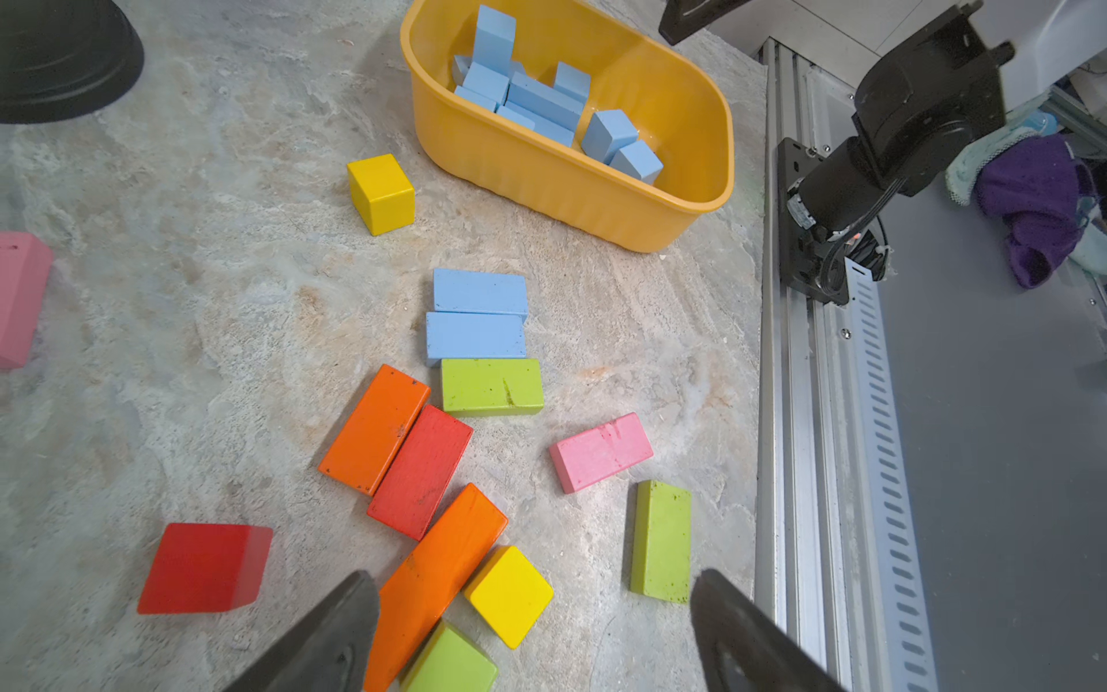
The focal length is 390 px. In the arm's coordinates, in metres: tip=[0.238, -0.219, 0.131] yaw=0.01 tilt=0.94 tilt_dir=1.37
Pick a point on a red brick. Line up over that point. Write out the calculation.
Red brick: pixel (422, 473)
Where the gripper would land: (482, 567)
Error right in the picture ~ -0.032 m
Error up in the picture ~ 0.039 m
Picture right, in the arm's axes = (cos(yaw), sin(yaw)) = (cos(0.01), sin(0.01)) = (1.000, 0.010)
Picture up, in the arm's axes = (-sin(yaw), cos(yaw)) = (-0.010, 1.000)
Move = error right * picture right + error up * picture up = -0.032 * (1.000, 0.010) + 0.039 * (-0.010, 1.000) = (-0.032, 0.039) m
New position = tip + move = (0.238, -0.219) + (-0.032, 0.039) = (0.206, -0.180) m
Distance to move = sqrt((-0.032)**2 + 0.039**2) = 0.050 m
Already lined up (within 0.02 m)? 0.050 >= 0.02, so no
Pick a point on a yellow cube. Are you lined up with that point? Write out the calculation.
Yellow cube: pixel (509, 597)
Where the gripper would land: (482, 567)
Error right in the picture ~ 0.012 m
Error up in the picture ~ -0.011 m
Picture right, in the arm's axes = (cos(yaw), sin(yaw)) = (cos(0.01), sin(0.01)) = (1.000, 0.010)
Picture up, in the arm's axes = (-sin(yaw), cos(yaw)) = (-0.010, 1.000)
Move = error right * picture right + error up * picture up = 0.012 * (1.000, 0.010) + (-0.011) * (-0.010, 1.000) = (0.012, -0.011) m
New position = tip + move = (0.238, -0.219) + (0.012, -0.011) = (0.250, -0.230) m
Distance to move = sqrt(0.012**2 + (-0.011)**2) = 0.016 m
Lined up (within 0.02 m)? 0.016 < 0.02, so yes
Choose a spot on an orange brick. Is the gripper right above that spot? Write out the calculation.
Orange brick: pixel (437, 569)
Where the gripper would land: (482, 567)
Error right in the picture ~ -0.020 m
Error up in the picture ~ 0.000 m
Picture right, in the arm's axes = (cos(yaw), sin(yaw)) = (cos(0.01), sin(0.01)) = (1.000, 0.010)
Picture up, in the arm's axes = (-sin(yaw), cos(yaw)) = (-0.010, 1.000)
Move = error right * picture right + error up * picture up = -0.020 * (1.000, 0.010) + 0.000 * (-0.010, 1.000) = (-0.020, 0.000) m
New position = tip + move = (0.238, -0.219) + (-0.020, 0.000) = (0.218, -0.219) m
Distance to move = sqrt((-0.020)**2 + 0.000**2) = 0.02000 m
Lined up (within 0.02 m)? 0.02000 >= 0.02, so no
